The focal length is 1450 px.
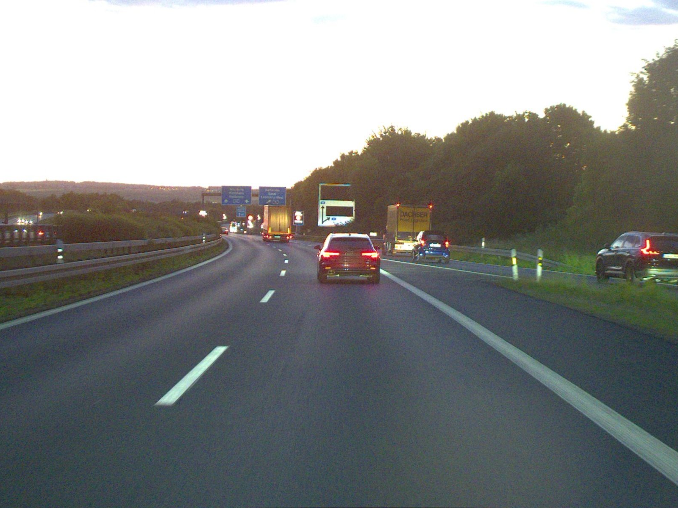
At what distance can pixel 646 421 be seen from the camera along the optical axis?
11551 millimetres

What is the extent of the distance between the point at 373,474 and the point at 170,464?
1.39m

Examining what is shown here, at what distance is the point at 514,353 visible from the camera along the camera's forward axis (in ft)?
58.4

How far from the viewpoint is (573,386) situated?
1407 centimetres

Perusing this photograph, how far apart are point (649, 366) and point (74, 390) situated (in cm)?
646

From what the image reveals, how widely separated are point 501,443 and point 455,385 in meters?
3.84

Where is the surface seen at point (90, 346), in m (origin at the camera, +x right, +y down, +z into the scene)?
(-3.18, 1.17, 18.67)

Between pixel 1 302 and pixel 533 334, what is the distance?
9.25 metres

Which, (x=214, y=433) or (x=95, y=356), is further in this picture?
(x=95, y=356)

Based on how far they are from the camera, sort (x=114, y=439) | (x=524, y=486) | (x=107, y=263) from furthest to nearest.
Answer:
1. (x=107, y=263)
2. (x=114, y=439)
3. (x=524, y=486)

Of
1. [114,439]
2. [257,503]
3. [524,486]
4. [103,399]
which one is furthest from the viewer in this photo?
[103,399]

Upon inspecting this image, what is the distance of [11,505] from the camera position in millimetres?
8066

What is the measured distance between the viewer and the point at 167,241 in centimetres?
5179

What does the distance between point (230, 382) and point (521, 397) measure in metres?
3.03

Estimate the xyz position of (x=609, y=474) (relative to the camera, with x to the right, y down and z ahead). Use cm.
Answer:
(169, 137, 904)

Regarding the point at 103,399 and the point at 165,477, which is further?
the point at 103,399

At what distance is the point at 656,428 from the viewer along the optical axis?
11207 mm

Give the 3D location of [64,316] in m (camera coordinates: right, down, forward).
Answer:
(-4.63, 1.05, 24.60)

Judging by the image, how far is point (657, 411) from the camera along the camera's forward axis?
12.1m

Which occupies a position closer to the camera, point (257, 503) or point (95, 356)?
point (257, 503)

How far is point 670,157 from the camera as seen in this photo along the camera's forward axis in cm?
7005

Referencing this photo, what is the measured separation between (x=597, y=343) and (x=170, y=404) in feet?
26.9

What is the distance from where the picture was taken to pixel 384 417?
1176cm
